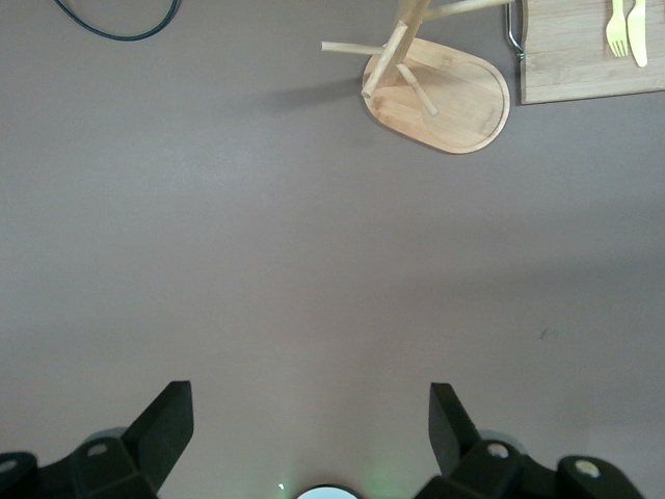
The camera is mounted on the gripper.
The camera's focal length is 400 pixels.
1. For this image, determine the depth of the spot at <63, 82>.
60.6 cm.
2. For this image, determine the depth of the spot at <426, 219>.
62.3 cm.
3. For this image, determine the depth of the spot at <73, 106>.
61.1 cm.
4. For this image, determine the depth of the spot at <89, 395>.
69.5 cm.
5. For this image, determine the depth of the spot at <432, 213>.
62.1 cm.
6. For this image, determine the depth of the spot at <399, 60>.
46.7 cm.
